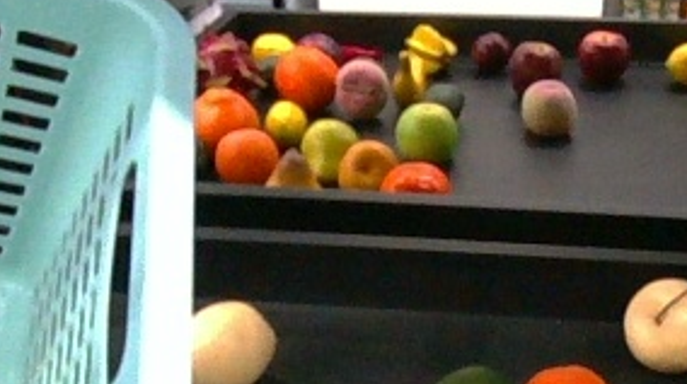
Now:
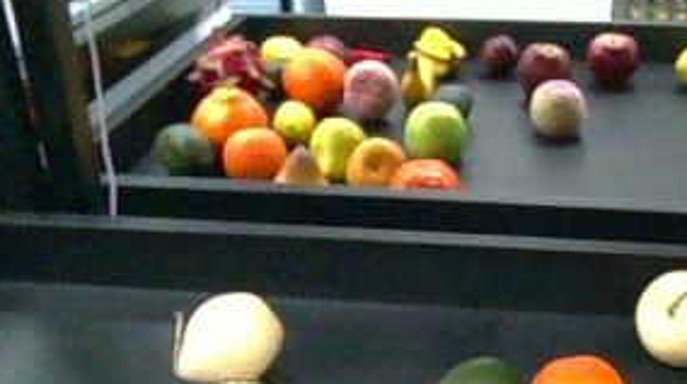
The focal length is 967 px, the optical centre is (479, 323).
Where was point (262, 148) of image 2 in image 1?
[254, 150]
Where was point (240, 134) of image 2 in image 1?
[232, 135]
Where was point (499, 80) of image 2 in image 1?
[490, 78]
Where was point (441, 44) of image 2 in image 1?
[432, 42]
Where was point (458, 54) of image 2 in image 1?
[449, 51]
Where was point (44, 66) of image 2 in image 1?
hidden
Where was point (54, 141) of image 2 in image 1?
hidden
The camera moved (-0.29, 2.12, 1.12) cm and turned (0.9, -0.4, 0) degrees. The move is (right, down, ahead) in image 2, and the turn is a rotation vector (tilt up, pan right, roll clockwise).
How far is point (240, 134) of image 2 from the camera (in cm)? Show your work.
Same point in image 1: (232, 135)
Lens distortion: small
With the camera's turn undone = (232, 135) rotated by (-0.9, 0.4, 0) degrees = (240, 151)
Shift in y = 151 − 134 = 17 px
Pixels from centre = 151 − 323 = -172 px
Depth = (focal length × move down − pixels from centre × move ahead) ÷ shift = (967 × 2.12 − (-172) × 1.12) ÷ 17 = (2050.04 − (-192.64)) ÷ 17 = 2242.68 ÷ 17 = 131.9 cm
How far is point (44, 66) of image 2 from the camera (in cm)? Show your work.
Same point in image 1: hidden, so can't triangulate
Depth by eye ≈ 96.0 cm
